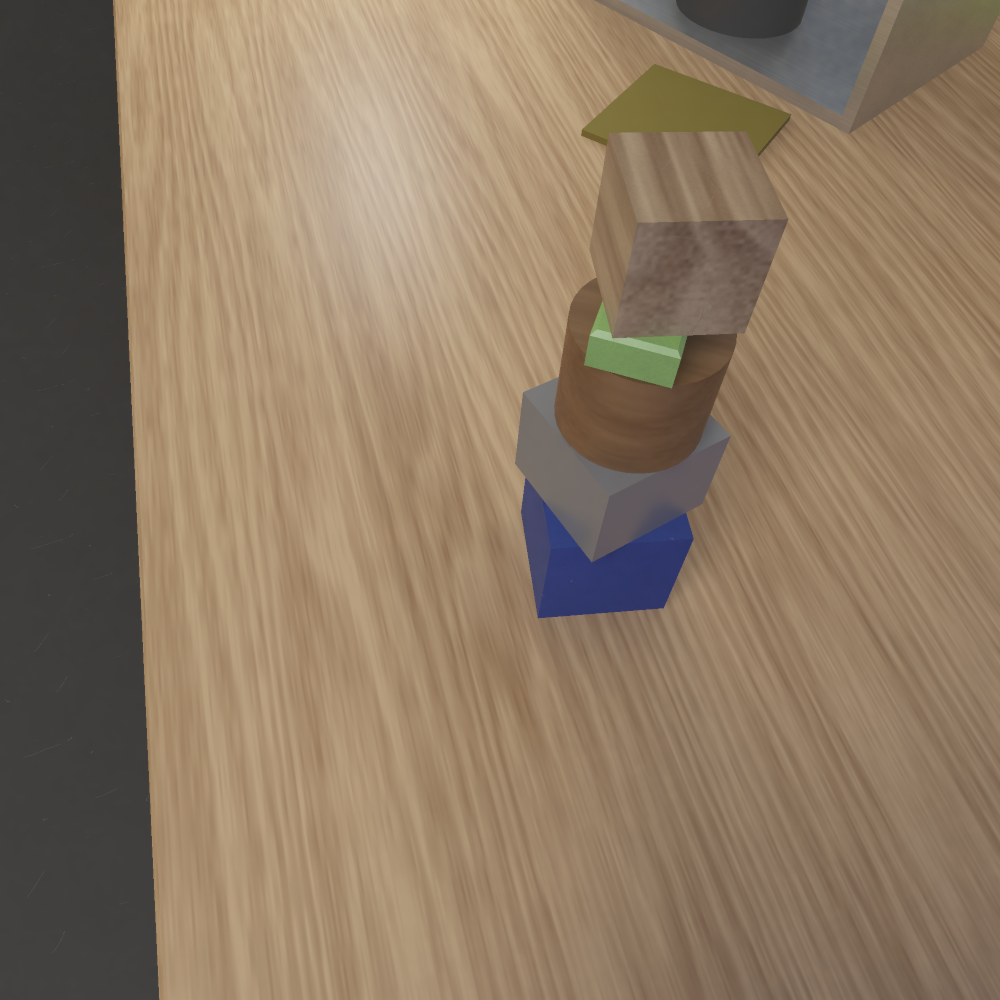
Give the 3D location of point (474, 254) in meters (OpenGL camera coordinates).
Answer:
(-0.014, 0.135, -0.476)

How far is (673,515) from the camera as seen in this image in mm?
313

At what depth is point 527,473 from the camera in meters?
0.320

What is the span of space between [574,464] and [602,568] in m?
0.055

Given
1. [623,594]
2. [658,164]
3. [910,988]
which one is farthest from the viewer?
[623,594]

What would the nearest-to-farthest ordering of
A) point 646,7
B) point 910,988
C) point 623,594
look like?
point 910,988, point 623,594, point 646,7

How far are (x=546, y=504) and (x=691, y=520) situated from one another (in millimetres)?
92

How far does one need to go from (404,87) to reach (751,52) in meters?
0.244

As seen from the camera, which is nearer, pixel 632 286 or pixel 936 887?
pixel 632 286

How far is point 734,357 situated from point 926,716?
0.194 m

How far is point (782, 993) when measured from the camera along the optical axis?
27.5cm

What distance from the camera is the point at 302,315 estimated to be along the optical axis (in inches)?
17.37

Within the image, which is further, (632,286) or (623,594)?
(623,594)

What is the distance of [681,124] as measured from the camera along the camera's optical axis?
0.555m

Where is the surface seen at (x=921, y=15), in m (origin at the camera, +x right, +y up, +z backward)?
(0.258, 0.297, -0.530)

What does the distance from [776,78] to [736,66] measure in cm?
3.1

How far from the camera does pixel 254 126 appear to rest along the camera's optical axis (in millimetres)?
536

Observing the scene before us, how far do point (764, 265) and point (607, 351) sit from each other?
0.046 m

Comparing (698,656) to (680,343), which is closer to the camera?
(680,343)

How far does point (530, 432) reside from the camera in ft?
0.993

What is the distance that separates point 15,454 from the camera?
3.774 feet

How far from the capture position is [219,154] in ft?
1.696

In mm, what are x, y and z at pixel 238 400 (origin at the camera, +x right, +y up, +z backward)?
(-122, 47, -406)
